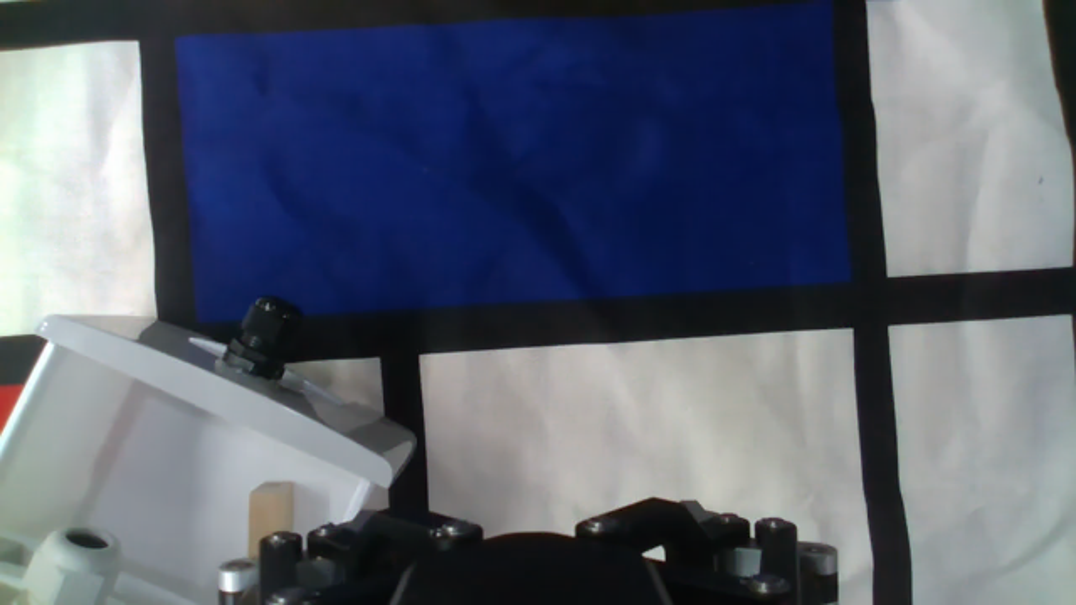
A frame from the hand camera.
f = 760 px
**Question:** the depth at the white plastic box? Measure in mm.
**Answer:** The camera is 415 millimetres from the white plastic box.

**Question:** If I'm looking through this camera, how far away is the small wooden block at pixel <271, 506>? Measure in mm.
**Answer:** About 399 millimetres.

